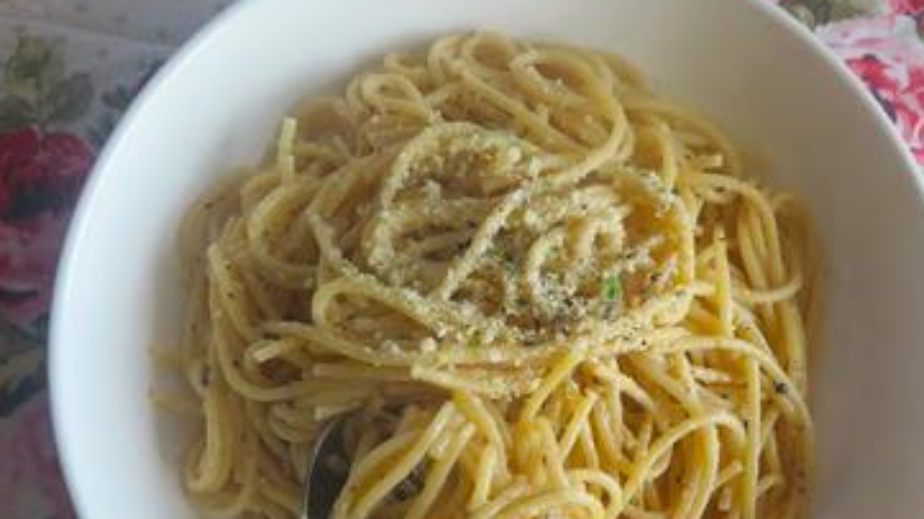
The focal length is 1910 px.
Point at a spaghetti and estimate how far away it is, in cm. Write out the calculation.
Position in the image: (502, 346)
Endpoints: (180, 244), (810, 443)
Apparent span = √((810 − 180)² + (443 − 244)²) = 661 px
Actual span ≈ 16.5 cm
Depth = focal length × actual span / apparent span = 1910 × 16.5 / 661 = 47.7 cm
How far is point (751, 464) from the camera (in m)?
0.478
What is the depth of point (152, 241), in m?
0.478
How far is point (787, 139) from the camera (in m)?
0.505
